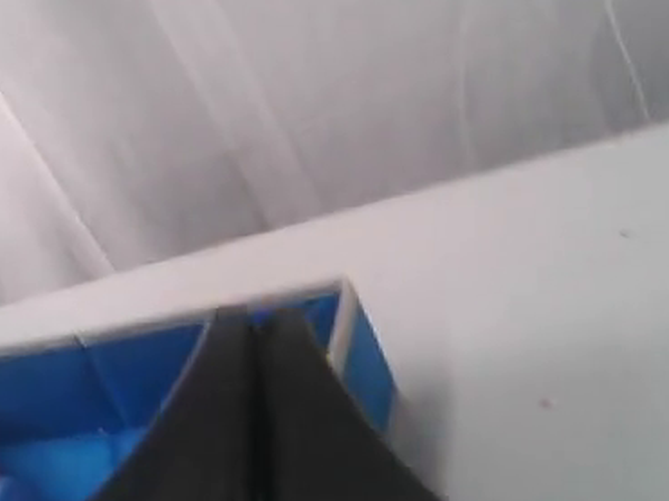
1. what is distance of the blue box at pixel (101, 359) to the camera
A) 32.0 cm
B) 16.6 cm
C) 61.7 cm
C) 61.7 cm
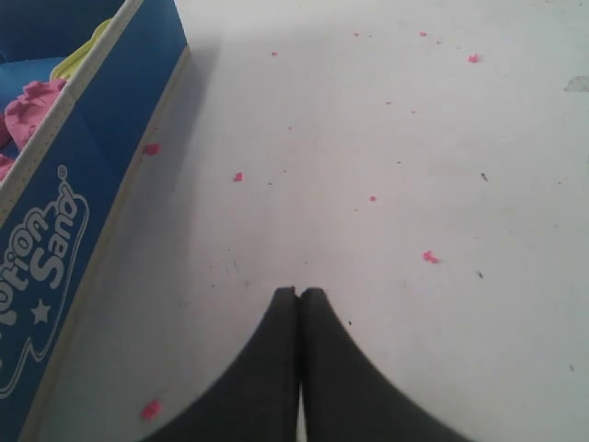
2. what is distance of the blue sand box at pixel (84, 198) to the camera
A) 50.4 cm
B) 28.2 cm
B) 28.2 cm
